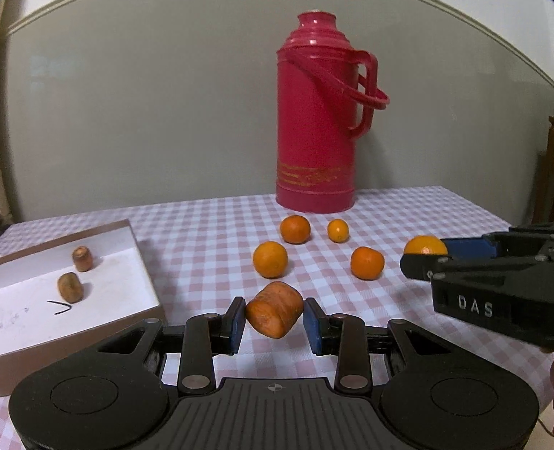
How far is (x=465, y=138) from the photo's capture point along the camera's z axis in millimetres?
634

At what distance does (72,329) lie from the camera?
0.651 ft

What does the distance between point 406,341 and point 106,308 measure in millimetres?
278

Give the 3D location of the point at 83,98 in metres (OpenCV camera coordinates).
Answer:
(-0.423, -0.285, 0.432)

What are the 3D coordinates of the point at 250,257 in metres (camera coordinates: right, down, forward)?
(-0.034, 0.041, 0.337)

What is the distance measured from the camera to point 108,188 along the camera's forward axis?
52.4 centimetres

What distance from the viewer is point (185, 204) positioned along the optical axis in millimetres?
514

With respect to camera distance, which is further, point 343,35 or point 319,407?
point 343,35

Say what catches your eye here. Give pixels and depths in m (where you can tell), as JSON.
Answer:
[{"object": "orange-brown carrot chunk", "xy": [275, 308], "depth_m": 0.140}, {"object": "white-lined brown box", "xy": [137, 257]}, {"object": "tall red thermos", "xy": [316, 112], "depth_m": 0.403}]

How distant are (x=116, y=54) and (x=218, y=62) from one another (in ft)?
0.754

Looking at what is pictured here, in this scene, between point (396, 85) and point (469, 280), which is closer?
point (469, 280)

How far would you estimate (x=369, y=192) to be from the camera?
0.587m

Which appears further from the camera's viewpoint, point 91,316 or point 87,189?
point 87,189

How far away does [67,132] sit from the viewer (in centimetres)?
45.0

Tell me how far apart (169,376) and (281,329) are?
0.105m

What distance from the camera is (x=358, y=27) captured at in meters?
0.477

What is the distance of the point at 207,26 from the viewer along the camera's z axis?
43.1 cm

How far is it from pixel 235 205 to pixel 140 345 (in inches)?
17.29
